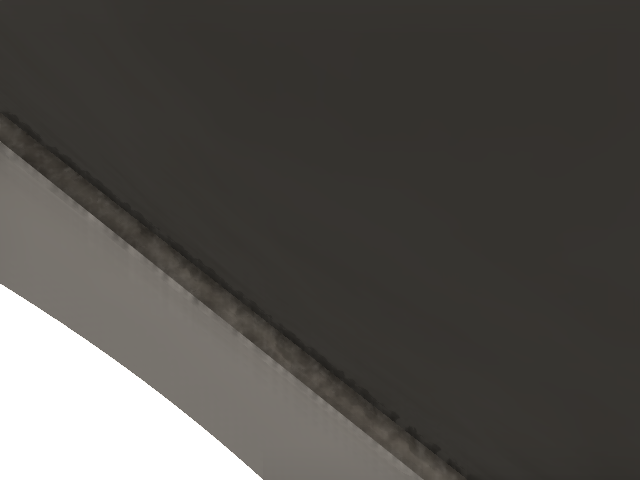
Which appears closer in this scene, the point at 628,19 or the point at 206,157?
the point at 628,19

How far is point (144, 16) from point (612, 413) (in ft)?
1.154

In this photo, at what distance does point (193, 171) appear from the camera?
15.12 inches

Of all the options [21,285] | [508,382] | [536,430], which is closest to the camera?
[21,285]

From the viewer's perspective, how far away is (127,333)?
0.023 metres

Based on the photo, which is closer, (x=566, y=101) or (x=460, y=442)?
(x=566, y=101)

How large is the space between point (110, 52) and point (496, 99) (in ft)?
0.914

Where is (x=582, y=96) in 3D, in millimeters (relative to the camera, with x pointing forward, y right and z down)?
(93, 67, -36)

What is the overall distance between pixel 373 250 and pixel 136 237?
1.568 meters

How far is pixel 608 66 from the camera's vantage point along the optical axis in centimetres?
8.4

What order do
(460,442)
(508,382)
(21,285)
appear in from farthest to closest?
(460,442), (508,382), (21,285)

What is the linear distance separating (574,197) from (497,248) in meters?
0.049

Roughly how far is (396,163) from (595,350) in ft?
0.441

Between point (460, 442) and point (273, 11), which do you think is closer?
point (273, 11)

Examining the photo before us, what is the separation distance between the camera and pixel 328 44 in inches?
5.19

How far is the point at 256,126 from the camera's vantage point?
216 millimetres

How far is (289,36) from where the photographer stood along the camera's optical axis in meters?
0.141

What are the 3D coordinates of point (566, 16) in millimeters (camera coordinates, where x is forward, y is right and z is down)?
(82, 55, -50)

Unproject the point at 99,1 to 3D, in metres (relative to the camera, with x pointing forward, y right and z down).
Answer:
(0.217, -0.131, -0.141)

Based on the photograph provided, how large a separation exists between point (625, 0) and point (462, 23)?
35 millimetres

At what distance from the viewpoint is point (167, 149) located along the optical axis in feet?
1.248

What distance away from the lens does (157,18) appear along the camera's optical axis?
0.191m

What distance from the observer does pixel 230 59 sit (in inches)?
7.02
